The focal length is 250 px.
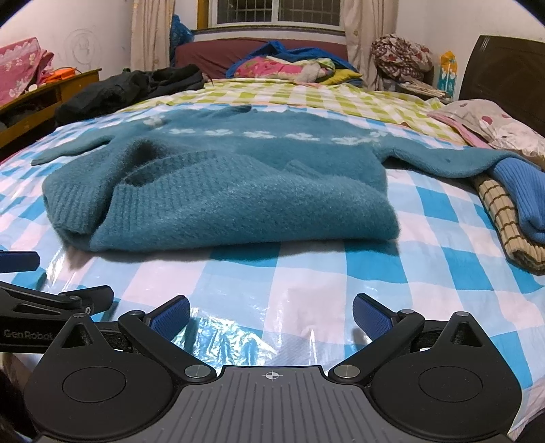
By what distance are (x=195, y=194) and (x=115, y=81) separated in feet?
2.979

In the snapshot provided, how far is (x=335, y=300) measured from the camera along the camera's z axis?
0.173 meters

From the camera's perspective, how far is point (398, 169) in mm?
333

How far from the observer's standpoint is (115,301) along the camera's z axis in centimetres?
16.4

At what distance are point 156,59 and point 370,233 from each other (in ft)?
8.236

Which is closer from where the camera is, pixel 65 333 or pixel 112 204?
pixel 65 333

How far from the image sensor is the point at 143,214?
0.643 feet

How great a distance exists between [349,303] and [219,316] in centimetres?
9.1

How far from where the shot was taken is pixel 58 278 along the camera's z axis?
0.175 metres

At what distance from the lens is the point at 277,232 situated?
0.644 ft

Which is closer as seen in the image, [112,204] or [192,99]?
[112,204]

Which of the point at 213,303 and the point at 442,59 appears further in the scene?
the point at 442,59

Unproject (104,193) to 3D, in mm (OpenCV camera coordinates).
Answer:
(-158, -41, 199)

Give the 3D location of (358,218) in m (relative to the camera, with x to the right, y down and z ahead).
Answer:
(0.069, -0.014, 0.199)

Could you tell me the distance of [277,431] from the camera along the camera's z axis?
0.126 ft

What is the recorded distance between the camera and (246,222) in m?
0.192

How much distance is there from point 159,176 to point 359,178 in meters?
0.220

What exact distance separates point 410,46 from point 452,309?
2078mm

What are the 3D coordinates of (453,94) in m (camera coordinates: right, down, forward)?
(1.301, -1.022, 1.281)

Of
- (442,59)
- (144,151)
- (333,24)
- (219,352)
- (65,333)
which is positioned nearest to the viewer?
(65,333)

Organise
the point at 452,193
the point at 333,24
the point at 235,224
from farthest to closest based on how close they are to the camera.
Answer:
the point at 333,24 > the point at 452,193 > the point at 235,224

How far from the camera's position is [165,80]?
34.30 inches

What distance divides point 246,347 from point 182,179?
0.498 ft
